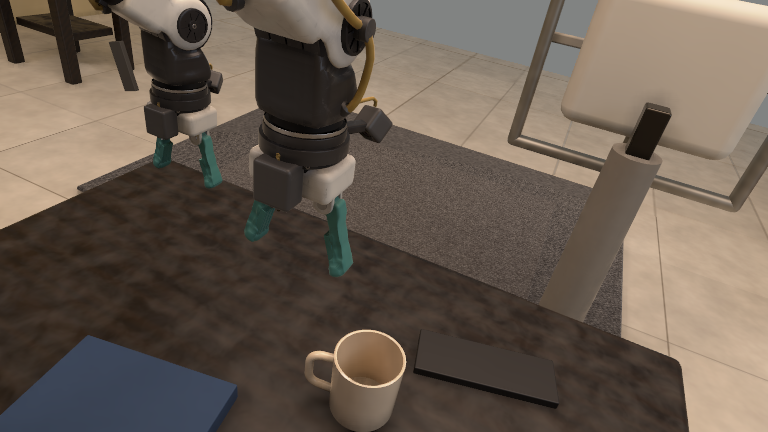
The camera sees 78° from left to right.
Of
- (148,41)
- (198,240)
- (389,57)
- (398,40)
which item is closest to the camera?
(148,41)

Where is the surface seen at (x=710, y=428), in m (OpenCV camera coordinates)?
(0.872, 0.567, 1.277)

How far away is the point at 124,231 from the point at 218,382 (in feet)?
1.347

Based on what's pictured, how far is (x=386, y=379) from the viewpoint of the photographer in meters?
0.654

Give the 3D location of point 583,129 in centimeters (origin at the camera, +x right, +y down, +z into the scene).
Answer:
(130.7, -56.6, 313.3)

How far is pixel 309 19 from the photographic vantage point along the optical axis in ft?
0.892

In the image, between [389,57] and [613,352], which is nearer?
[613,352]

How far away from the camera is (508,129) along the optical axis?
2.928 metres

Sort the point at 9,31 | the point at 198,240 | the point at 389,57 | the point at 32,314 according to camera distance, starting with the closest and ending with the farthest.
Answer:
the point at 32,314
the point at 198,240
the point at 9,31
the point at 389,57

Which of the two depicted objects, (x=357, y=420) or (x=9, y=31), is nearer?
(x=357, y=420)

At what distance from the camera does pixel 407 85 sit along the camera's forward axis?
335.8 cm

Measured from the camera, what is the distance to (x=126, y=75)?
1793 millimetres

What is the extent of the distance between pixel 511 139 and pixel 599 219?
32.8 cm

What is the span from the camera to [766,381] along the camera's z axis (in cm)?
145.4

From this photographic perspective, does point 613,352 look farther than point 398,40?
No

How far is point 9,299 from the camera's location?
70.2 centimetres

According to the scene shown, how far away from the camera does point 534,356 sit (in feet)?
2.438

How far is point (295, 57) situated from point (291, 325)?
1.697 feet

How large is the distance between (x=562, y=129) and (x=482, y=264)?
69.09 inches

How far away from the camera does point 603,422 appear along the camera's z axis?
2.219 feet

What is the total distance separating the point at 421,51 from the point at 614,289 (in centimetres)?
310.0

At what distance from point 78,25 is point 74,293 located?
98.33 inches

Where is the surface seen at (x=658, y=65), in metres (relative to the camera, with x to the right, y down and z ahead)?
(0.551, -0.302, 0.960)
